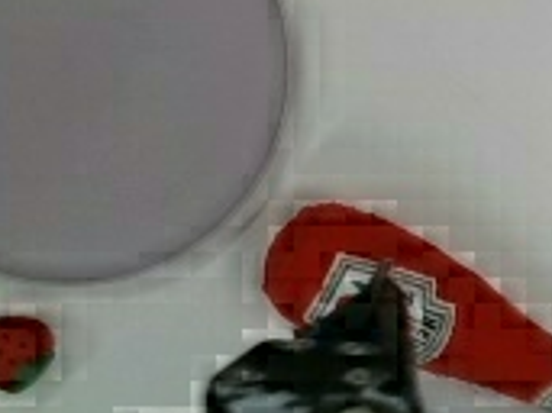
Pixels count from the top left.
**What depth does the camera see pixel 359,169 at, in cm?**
Around 58.0 cm

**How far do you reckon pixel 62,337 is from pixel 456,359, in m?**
Around 0.226 m

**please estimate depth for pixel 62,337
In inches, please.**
Around 23.3 in

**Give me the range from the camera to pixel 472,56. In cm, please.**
Around 57.1 cm

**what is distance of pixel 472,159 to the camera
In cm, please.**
Around 57.6 cm

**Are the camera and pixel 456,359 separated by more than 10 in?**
Yep

